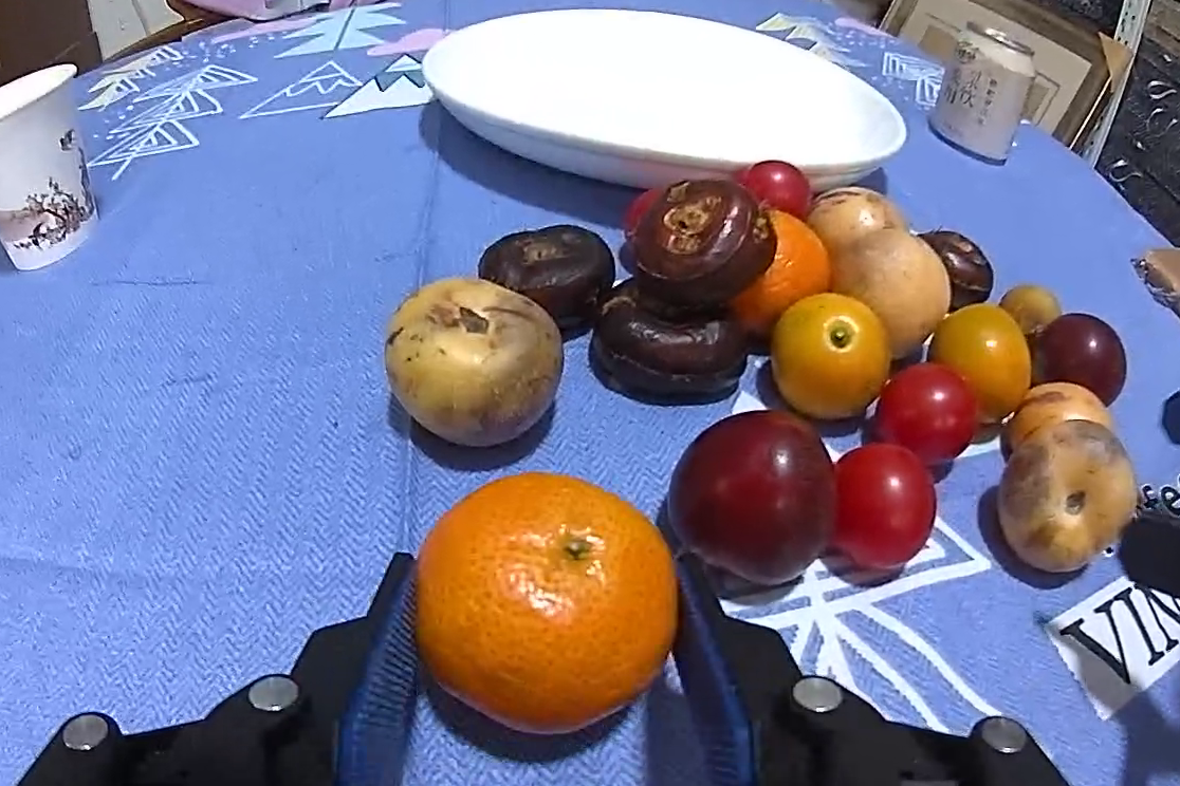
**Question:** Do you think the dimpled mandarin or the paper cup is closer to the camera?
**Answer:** The dimpled mandarin.

